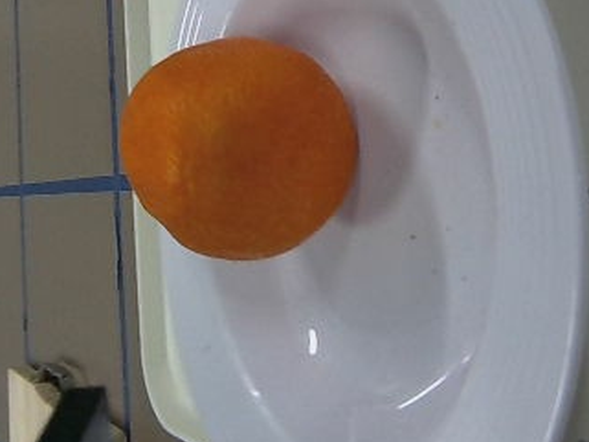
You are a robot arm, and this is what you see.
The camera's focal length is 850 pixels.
[request] How far must the end effector move forward until its tips are level with the orange at (237, 127)?
[reply] 102 millimeters.
[request] Gripper aimed at the white round plate at (380, 373), within 30 millimeters? (yes/no)
[reply] No.
[request] Sighting down the gripper, is the orange at (237, 127) within 22 millimeters of that line? (yes/no)
[reply] No.
[request] In the approach direction, what's the distance between the fingertips and the white round plate at (380, 373)?
[reply] 114 millimeters.
